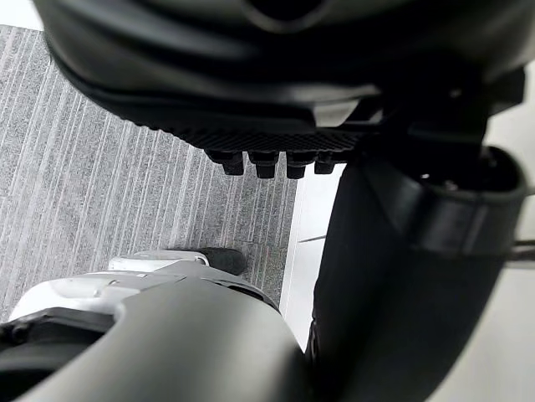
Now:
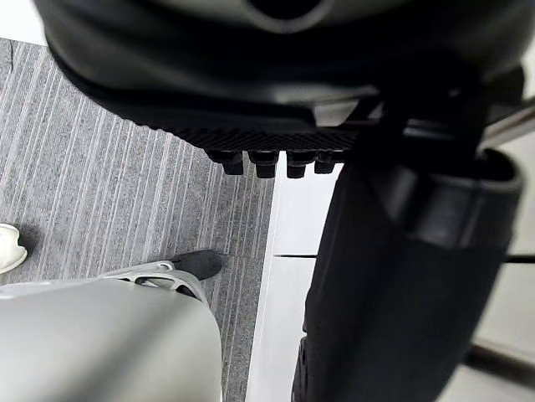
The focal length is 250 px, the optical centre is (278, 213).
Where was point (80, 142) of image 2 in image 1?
[113, 130]
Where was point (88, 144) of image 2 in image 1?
[120, 132]
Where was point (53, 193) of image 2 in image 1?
[88, 178]
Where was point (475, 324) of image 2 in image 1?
on the gripper
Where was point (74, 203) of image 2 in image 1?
[107, 188]
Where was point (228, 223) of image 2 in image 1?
[252, 210]
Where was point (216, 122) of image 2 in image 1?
on the gripper
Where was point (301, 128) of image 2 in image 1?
on the gripper
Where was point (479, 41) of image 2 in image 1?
on the gripper
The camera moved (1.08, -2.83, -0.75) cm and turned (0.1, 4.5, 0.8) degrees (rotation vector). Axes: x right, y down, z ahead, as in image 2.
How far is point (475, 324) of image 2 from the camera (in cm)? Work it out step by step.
Match in image 1: it moves with the camera, so can't triangulate
Depth: about 4.8 cm
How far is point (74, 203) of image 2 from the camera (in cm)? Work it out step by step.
Match in image 1: (107, 188)
Lens distortion: small
With the camera's turn undone = (107, 188) rotated by (-0.1, -4.5, -0.8) degrees = (76, 190)
Shift in y = 190 - 203 = -13 px
Pixels from centre = 190 - 213 = -23 px
Depth = (focal length * move down - pixels from centre * move ahead) / shift = (250 * (-2.83) - (-23) * (-0.75)) / (-13) = (-707.5 - 17.25) / (-13) = -724.75 / (-13) = 55.8 cm
